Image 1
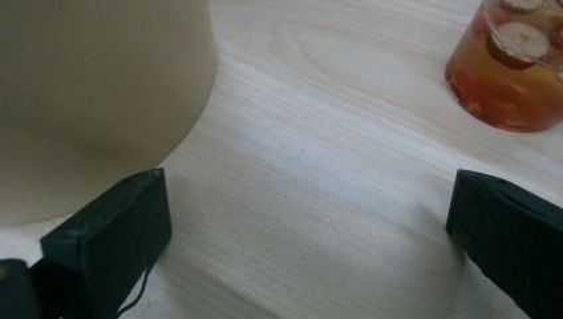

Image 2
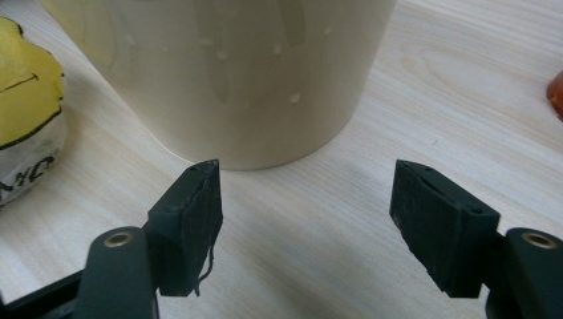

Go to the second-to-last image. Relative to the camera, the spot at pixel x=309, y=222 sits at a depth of 9.7 centimetres.
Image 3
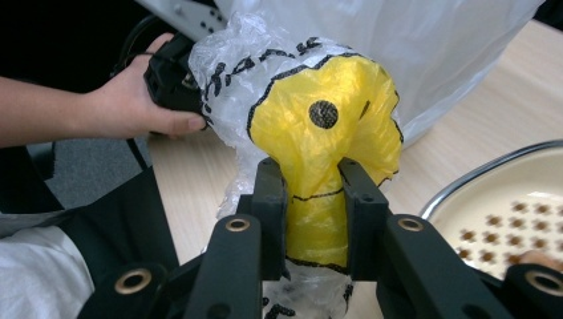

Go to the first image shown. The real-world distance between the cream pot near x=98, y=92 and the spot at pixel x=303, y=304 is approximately 8.1 centimetres.
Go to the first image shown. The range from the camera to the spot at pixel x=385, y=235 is 9.5 centimetres.
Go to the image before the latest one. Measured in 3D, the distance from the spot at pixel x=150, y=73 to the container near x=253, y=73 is 3.1 centimetres.
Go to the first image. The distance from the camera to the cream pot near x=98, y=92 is 7.2 centimetres.
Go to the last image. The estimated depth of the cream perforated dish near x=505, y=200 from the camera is 16.0 centimetres.
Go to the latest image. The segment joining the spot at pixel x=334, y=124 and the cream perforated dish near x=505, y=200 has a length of 13.5 centimetres.
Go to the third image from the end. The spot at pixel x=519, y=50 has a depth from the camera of 9.4 centimetres.
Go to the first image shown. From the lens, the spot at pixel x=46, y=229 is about 9.7 centimetres away.
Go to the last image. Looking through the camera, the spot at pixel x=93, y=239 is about 33.8 centimetres away.
